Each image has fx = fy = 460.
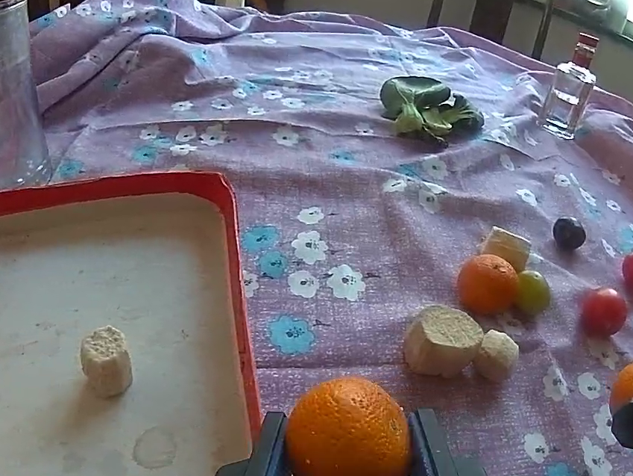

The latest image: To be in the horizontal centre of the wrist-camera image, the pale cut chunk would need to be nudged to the left.
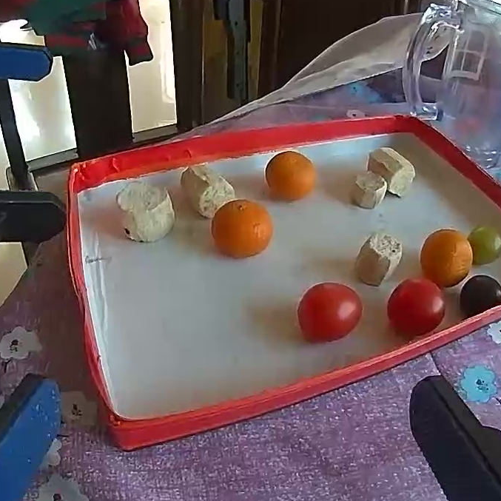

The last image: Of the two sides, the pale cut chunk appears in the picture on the left.
